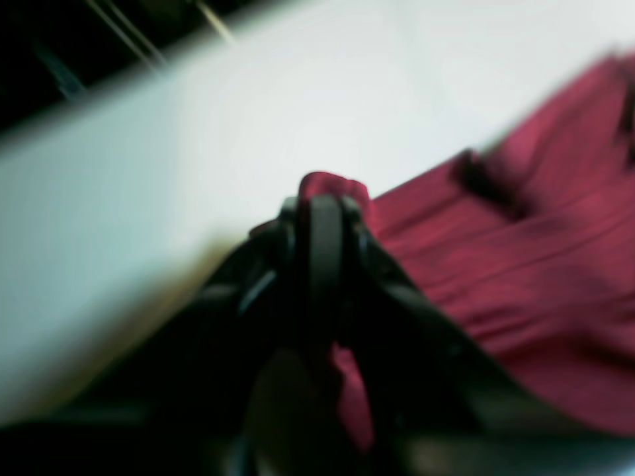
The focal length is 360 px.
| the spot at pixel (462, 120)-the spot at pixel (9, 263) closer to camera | the spot at pixel (9, 263) |
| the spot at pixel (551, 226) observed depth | 184 mm |
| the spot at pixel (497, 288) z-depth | 165 mm |
